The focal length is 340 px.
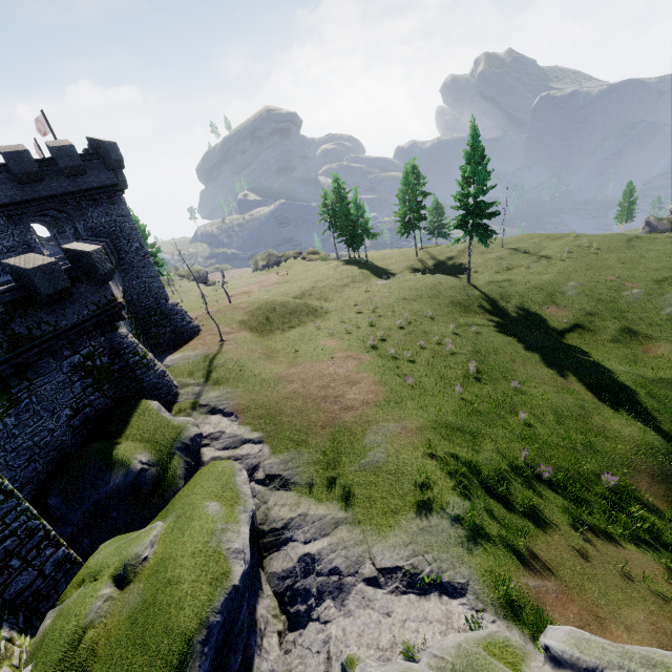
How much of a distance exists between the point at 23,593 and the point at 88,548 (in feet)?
14.3

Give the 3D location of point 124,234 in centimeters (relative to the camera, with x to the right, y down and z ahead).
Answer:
(-1652, -791, 2623)

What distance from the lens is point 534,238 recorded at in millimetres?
49062

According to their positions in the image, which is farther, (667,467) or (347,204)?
(347,204)

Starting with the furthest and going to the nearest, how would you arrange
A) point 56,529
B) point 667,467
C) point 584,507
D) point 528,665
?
point 667,467 → point 56,529 → point 584,507 → point 528,665

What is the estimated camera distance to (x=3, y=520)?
1043cm

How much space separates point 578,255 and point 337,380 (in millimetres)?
35785

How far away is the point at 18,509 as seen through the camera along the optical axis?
10.8m

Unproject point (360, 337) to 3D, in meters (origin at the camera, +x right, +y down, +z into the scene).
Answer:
(1.99, 0.13, 27.16)

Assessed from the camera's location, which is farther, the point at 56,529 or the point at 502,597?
the point at 56,529

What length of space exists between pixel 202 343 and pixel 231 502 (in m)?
16.8

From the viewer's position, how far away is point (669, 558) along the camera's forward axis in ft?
40.8

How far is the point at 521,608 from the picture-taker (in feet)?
29.0

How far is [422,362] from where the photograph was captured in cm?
2367

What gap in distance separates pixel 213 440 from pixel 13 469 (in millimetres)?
8351

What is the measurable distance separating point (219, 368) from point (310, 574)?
15.2 m

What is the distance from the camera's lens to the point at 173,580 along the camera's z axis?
962 centimetres

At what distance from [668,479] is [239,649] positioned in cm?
2013

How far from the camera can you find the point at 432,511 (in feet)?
38.2

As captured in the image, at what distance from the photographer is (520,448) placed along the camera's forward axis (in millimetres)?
16312

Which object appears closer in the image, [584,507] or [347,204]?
[584,507]

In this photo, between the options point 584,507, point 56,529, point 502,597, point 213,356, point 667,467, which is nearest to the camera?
point 502,597

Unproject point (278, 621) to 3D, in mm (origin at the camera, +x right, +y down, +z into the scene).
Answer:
(-1997, 9949, 11727)
